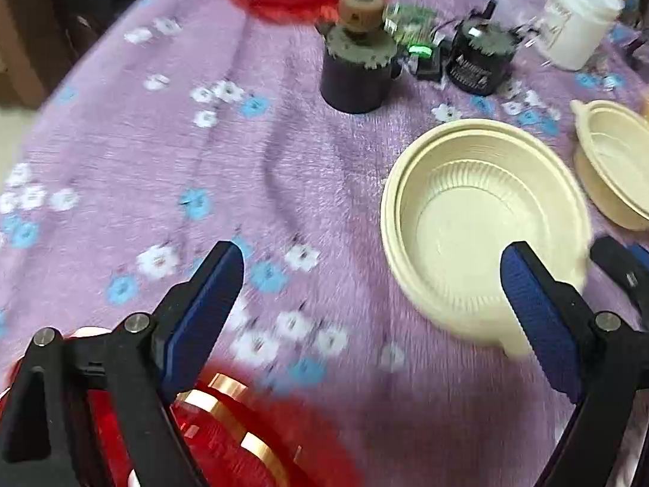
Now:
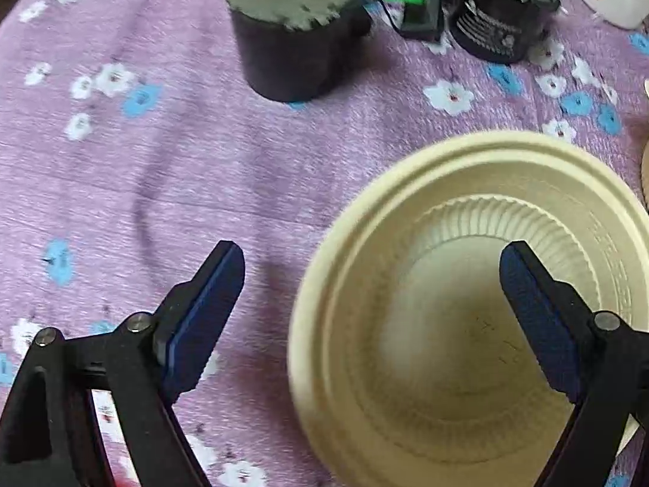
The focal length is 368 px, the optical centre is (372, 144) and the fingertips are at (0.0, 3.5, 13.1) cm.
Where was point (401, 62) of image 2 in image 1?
[418, 93]
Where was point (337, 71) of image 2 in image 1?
[382, 97]
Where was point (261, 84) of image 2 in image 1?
[336, 101]
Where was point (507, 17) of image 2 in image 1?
[483, 65]
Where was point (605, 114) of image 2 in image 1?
[547, 124]
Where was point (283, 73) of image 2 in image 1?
[354, 94]
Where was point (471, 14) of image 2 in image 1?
[459, 64]
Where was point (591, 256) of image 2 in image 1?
[540, 203]
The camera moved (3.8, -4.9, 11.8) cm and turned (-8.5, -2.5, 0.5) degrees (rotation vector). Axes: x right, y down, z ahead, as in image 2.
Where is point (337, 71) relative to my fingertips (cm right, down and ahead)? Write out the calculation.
In image 1: (382, 97)
Lens distortion: small
With the camera's turn undone = (382, 97) rotated by (8.5, 2.5, -0.5) degrees = (398, 40)
Parallax in x = 398 − 337 = 61 px
Pixels from centre = 398 − 372 = 26 px
Depth = (focal length × move right − pixels from centre × move ahead) / parallax = (368 × 3.8 − 26 × 11.8) / 61 = (1398.4 − 306.8) / 61 = 1091.6 / 61 = 17.9 cm
Right of the camera = (x − centre x) × depth / focal length = (337 − 372) × 17.9 / 368 = -1.7 cm
Down from the camera = (y − centre y) × depth / focal length = (71 − 144) × 17.9 / 368 = -3.6 cm
From the fingertips = (right, down, depth) − fingertips = (-1.7, -3.6, 17.9) − (0.0, 3.5, 13.1) = (-1.7, -7.1, 4.8) cm
If I closed now, would that point be between the fingertips? no
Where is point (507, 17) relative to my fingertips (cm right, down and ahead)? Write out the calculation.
In image 1: (483, 65)
Lens distortion: too large to triangulate
Depth by eye ≈ 18.2 cm
Right of the camera ≈ 7.4 cm
Down from the camera ≈ -6.9 cm
From the fingertips = (right, down, depth) − fingertips = (7.4, -6.9, 18.2) − (0.0, 3.5, 13.1) = (7.4, -10.4, 5.1) cm
If I closed now, would that point be between the fingertips? no
